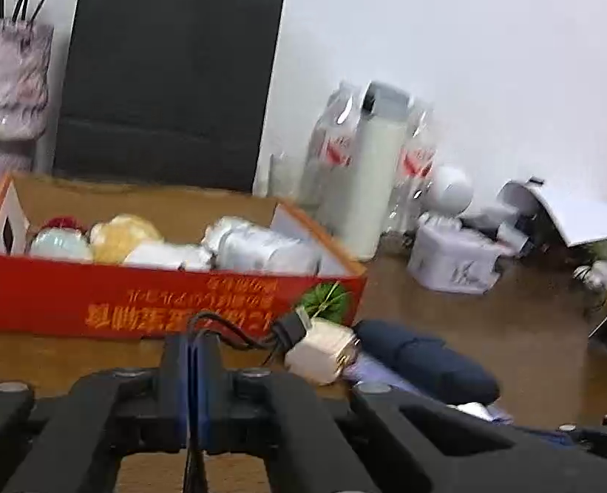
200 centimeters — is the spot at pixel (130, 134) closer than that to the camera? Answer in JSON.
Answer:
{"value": true}
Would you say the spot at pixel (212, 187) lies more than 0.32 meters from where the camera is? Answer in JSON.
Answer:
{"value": true}
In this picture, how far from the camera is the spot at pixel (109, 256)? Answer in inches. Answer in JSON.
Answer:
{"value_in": 18.6}
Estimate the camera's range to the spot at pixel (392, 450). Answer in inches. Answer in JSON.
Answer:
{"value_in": 3.2}
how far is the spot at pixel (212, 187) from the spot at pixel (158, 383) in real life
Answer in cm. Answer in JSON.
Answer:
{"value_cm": 59.4}
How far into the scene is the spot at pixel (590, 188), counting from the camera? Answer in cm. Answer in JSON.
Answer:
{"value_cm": 102.5}
